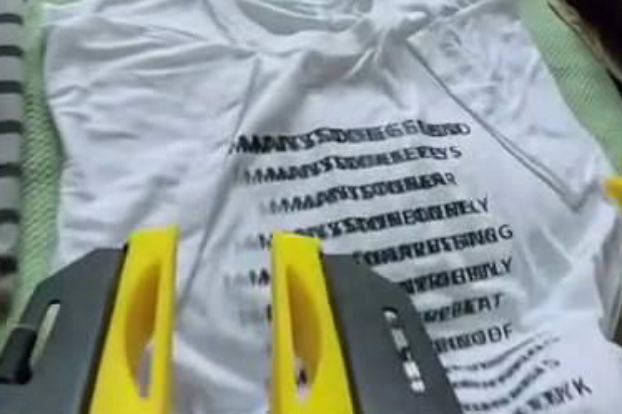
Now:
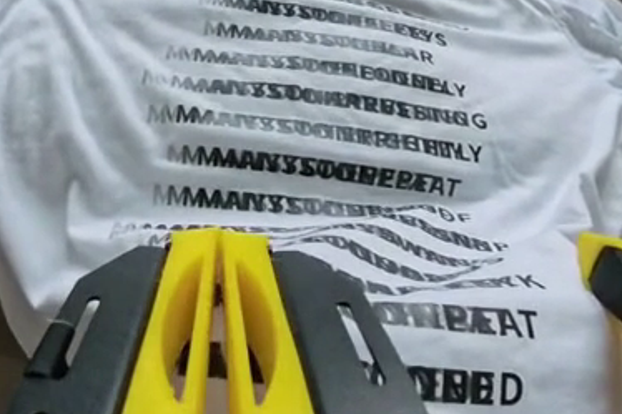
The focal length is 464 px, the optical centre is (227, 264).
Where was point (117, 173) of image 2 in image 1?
[221, 369]
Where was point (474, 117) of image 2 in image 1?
[501, 230]
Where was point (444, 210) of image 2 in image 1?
[492, 329]
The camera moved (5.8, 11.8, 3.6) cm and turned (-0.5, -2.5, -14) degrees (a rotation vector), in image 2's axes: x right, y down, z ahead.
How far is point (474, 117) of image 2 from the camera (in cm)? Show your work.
Same point in image 1: (501, 230)
Lens distortion: too large to triangulate
Depth by eye ≈ 27.4 cm
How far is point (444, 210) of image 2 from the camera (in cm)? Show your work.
Same point in image 1: (492, 329)
Lens distortion: too large to triangulate
Depth by eye ≈ 25.9 cm
